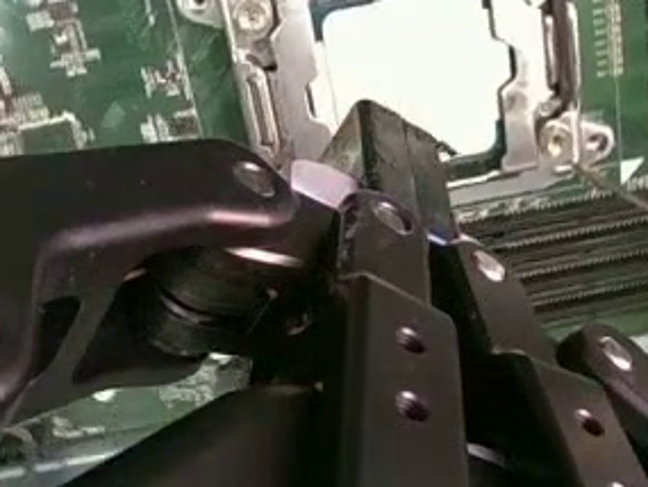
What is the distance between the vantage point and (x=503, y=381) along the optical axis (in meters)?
0.103

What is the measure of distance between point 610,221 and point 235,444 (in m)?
0.195

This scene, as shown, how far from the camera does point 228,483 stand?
7.5 centimetres

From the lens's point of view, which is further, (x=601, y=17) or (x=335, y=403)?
(x=601, y=17)

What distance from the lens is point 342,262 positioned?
0.109m

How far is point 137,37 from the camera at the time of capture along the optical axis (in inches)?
8.68

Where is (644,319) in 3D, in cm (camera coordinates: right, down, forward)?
(9.5, 2.2, 26.7)

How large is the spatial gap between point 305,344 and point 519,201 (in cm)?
15.5

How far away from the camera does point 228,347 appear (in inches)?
4.42

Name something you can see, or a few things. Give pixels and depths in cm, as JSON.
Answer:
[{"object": "metal-framed socket", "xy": [269, 73], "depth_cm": 22.1}]

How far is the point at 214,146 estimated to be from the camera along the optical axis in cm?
11.3

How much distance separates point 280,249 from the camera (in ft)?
0.373

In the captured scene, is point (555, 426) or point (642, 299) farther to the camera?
point (642, 299)

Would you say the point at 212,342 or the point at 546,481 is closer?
the point at 546,481

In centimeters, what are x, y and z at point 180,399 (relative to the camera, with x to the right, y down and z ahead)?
(-4.3, 4.6, 27.0)

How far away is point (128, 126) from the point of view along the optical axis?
23.1 centimetres

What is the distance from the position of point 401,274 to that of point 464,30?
122 mm

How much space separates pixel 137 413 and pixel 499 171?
0.419 feet
